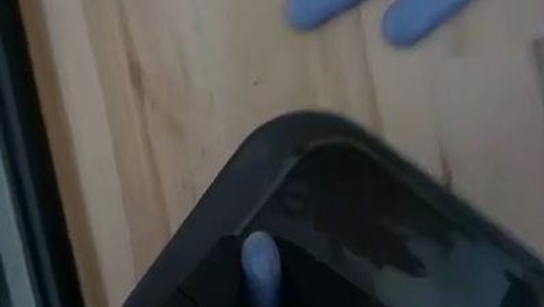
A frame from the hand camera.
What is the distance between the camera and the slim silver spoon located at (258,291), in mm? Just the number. 82
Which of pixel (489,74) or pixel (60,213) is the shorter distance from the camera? pixel (489,74)
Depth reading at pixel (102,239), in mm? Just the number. 239
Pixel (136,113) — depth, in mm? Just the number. 229
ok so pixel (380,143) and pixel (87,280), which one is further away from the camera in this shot pixel (87,280)
